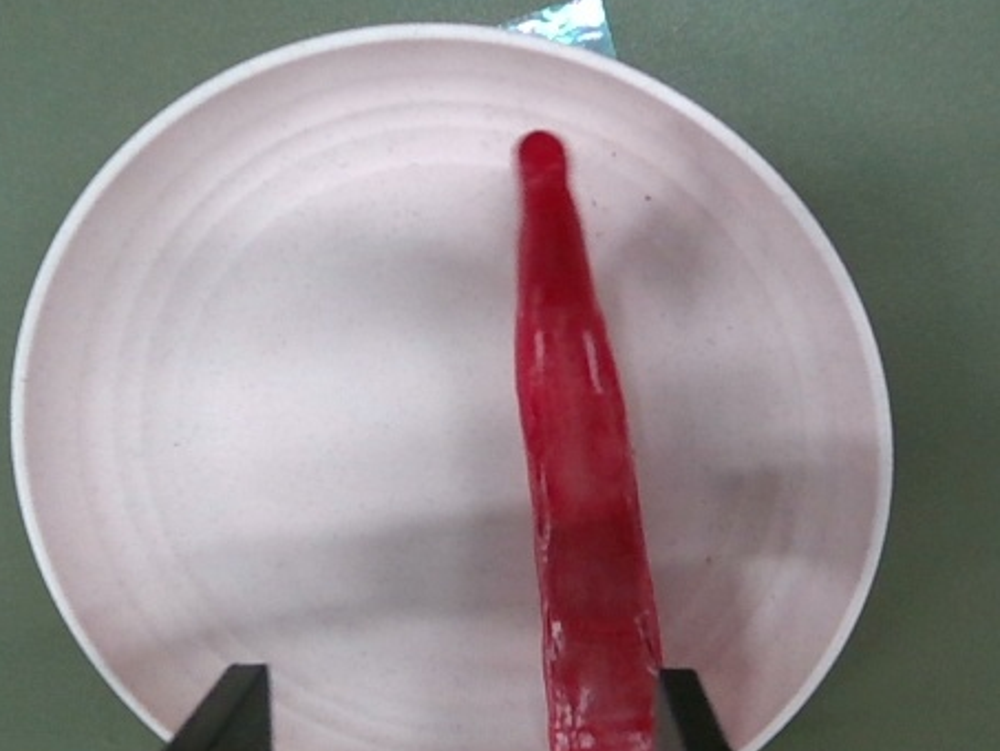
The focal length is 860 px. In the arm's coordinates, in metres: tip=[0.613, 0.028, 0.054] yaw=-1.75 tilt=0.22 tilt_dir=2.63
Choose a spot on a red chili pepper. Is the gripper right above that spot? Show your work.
Red chili pepper: pixel (590, 551)
Where the gripper would land: (492, 557)
Offset right in the picture ≈ 0.025 m
Offset up in the picture ≈ 0.015 m
Picture right, in the arm's axes = (cos(yaw), sin(yaw)) = (cos(-1.75), sin(-1.75)) = (-0.178, -0.984)
Picture up, in the arm's axes = (-sin(yaw), cos(yaw)) = (0.984, -0.178)
Move = offset right · picture right + offset up · picture up = 0.025 · (-0.178, -0.984) + 0.015 · (0.984, -0.178) = (0.010, -0.027) m
New position = tip + move = (0.613, 0.028) + (0.010, -0.027) = (0.623, 0.001) m
Distance to move = √(0.010² + (-0.027)²) = 0.029 m
Lined up (within 0.02 m)? 0.029 ≥ 0.02, so no
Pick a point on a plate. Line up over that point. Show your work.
Plate: pixel (272, 458)
Where the gripper would land: (492, 557)
Offset right in the picture ≈ -0.055 m
Offset up in the picture ≈ 0.027 m
Picture right, in the arm's axes = (cos(yaw), sin(yaw)) = (cos(-1.75), sin(-1.75)) = (-0.178, -0.984)
Picture up, in the arm's axes = (-sin(yaw), cos(yaw)) = (0.984, -0.178)
Move = offset right · picture right + offset up · picture up = -0.055 · (-0.178, -0.984) + 0.027 · (0.984, -0.178) = (0.036, 0.049) m
New position = tip + move = (0.613, 0.028) + (0.036, 0.049) = (0.649, 0.077) m
Distance to move = √(0.036² + 0.049²) = 0.061 m
Lined up to begin with (within 0.02 m)? 0.061 ≥ 0.02, so no
